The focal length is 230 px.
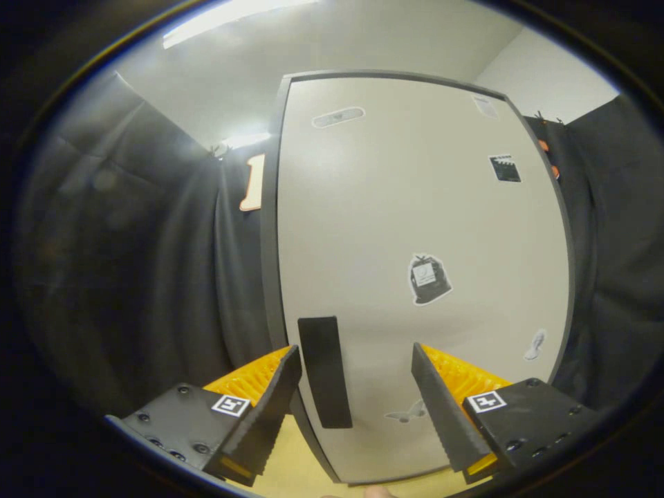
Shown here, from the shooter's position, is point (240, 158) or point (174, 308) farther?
point (240, 158)

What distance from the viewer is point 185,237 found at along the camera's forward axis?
727mm

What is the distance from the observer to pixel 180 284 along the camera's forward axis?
2.199ft

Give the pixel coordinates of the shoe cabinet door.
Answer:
(417,228)

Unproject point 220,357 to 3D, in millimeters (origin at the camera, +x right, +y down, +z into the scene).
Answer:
(-451, 469, 713)

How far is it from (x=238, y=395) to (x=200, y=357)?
80.2cm

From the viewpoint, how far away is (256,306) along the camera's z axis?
0.80m

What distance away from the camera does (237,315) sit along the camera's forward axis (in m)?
0.79

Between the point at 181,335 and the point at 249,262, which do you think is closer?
the point at 181,335

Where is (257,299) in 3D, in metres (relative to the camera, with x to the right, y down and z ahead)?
(-0.282, 0.213, 0.799)

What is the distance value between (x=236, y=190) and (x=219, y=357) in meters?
0.80

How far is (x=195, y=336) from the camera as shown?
0.66 metres

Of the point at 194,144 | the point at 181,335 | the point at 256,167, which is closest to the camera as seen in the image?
the point at 181,335

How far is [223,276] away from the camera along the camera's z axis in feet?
2.71

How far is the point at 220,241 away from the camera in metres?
0.86

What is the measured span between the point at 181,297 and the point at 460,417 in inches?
33.58

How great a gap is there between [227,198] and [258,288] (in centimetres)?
47.0

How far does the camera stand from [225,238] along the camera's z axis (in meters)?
0.86
